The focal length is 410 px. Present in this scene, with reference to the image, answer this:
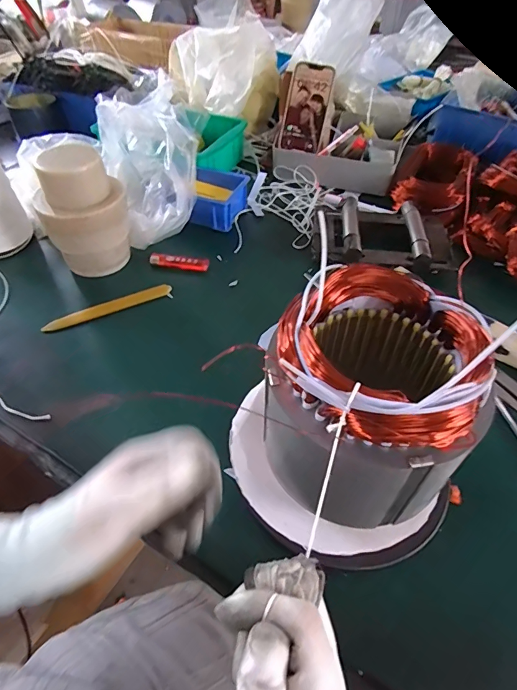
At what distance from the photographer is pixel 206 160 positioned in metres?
0.709

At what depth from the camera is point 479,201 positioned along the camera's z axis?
69.0cm

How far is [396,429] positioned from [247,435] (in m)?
0.194

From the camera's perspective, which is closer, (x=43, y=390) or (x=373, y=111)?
(x=43, y=390)

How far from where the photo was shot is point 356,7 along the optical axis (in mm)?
719

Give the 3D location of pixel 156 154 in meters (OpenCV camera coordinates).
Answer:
(-0.150, -0.280, 0.608)

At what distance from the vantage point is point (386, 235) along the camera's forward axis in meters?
0.662

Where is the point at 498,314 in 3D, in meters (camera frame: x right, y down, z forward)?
(0.358, -0.046, 0.618)

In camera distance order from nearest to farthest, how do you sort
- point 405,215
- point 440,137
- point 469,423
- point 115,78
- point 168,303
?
point 469,423, point 168,303, point 405,215, point 115,78, point 440,137

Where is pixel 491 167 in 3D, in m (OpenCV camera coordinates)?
(0.401, -0.305, 0.712)

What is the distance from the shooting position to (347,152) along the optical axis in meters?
0.732

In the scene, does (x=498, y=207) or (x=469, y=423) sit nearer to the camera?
(x=469, y=423)

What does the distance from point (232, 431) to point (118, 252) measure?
32.6 centimetres

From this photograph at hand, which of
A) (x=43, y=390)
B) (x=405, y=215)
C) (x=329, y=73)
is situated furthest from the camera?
(x=329, y=73)

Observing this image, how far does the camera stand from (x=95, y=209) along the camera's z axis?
52.6 centimetres

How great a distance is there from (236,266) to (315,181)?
264 millimetres

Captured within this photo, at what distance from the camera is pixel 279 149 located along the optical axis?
2.498 feet

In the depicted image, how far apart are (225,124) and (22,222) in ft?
1.411

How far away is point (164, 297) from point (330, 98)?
485 mm

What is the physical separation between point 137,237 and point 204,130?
1.091ft

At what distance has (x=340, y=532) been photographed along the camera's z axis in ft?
1.134

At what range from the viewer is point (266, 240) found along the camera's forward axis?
2.165 feet
